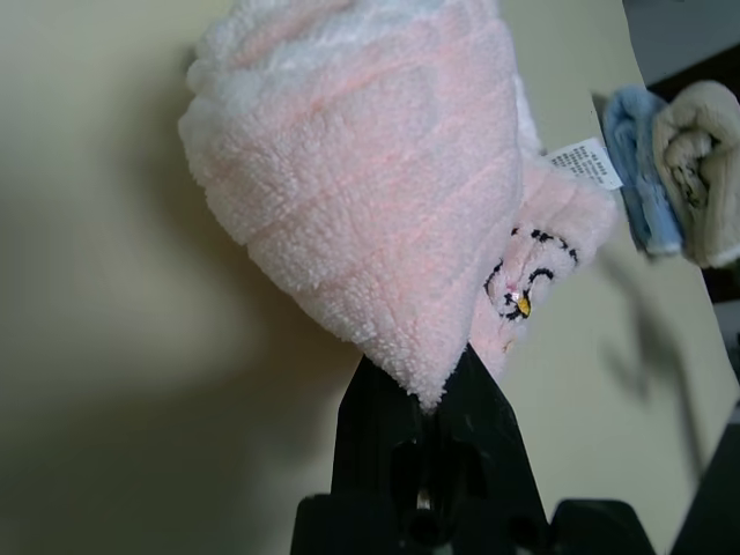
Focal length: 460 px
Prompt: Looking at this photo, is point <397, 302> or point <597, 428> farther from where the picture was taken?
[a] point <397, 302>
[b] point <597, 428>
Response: [b]

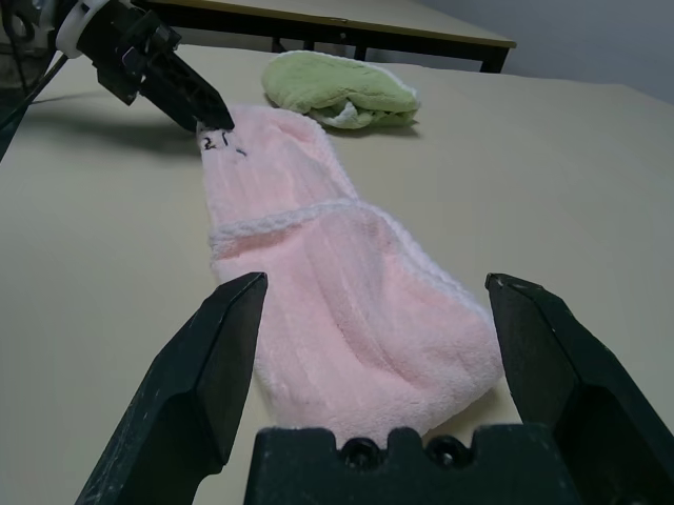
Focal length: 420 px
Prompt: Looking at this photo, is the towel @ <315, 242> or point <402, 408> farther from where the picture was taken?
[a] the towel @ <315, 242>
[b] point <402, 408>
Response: [a]

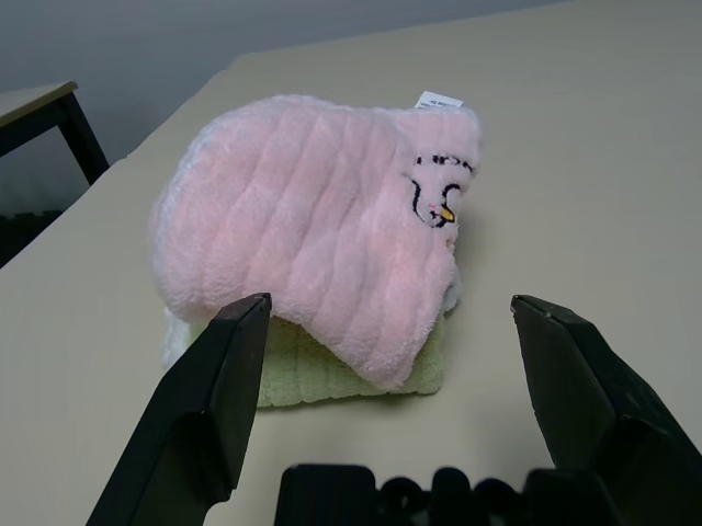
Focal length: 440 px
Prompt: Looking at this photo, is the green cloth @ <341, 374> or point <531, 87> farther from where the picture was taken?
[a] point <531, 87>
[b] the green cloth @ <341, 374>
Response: [a]

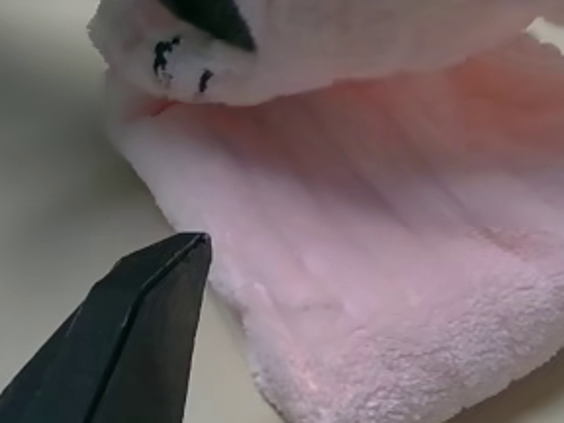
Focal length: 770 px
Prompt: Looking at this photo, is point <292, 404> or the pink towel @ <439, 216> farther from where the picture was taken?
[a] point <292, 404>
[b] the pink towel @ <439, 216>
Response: [b]

